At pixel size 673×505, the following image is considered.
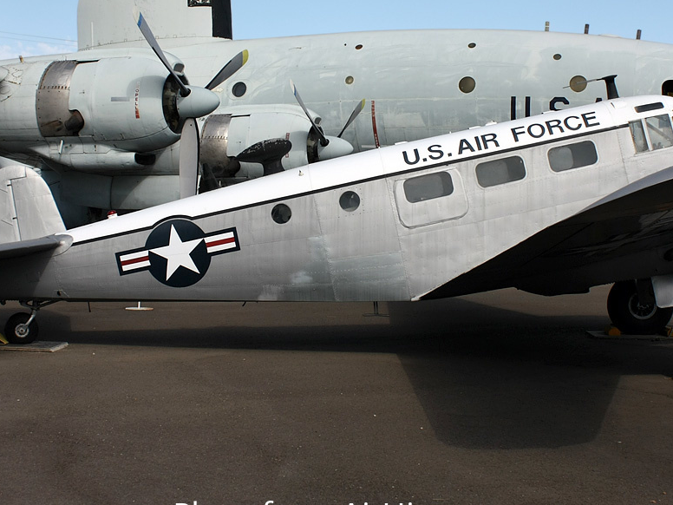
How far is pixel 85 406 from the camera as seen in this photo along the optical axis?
6328 millimetres

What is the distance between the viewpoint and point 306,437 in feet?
18.1

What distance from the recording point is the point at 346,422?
5.89 meters

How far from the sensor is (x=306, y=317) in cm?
1152

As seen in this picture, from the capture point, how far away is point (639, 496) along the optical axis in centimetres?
433

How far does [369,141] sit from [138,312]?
5.43 metres

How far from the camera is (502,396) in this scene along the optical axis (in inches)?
257

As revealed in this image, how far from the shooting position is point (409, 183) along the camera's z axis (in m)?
7.24

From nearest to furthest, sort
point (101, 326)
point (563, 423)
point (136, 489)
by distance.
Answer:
1. point (136, 489)
2. point (563, 423)
3. point (101, 326)

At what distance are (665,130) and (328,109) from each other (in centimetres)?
769

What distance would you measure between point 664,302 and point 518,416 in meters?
2.36

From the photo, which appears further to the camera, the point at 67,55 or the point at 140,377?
the point at 67,55

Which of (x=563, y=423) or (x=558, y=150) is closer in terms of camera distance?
(x=563, y=423)

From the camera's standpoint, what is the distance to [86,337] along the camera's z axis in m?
9.60

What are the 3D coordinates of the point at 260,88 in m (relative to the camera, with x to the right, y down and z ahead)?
(-1.55, -3.35, 14.25)

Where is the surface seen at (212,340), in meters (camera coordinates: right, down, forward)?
(-1.64, 1.16, 9.47)

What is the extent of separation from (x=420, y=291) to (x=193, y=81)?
893cm

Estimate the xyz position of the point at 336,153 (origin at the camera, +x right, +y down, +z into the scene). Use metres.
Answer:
(-0.01, -1.84, 12.86)

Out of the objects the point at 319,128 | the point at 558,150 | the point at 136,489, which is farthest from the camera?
the point at 319,128

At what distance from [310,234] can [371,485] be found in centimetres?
343

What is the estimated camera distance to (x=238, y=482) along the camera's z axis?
461 cm

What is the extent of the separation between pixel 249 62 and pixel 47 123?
4384mm
